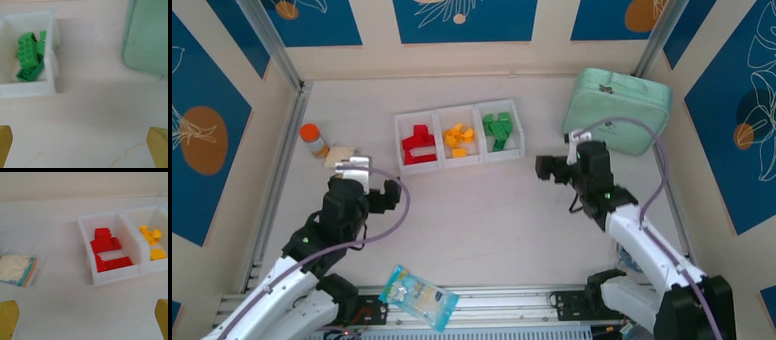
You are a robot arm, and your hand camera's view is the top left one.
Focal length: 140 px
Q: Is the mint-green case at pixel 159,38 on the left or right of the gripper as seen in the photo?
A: I'd say right.
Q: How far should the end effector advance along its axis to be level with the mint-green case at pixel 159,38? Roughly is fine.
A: 14 cm more.
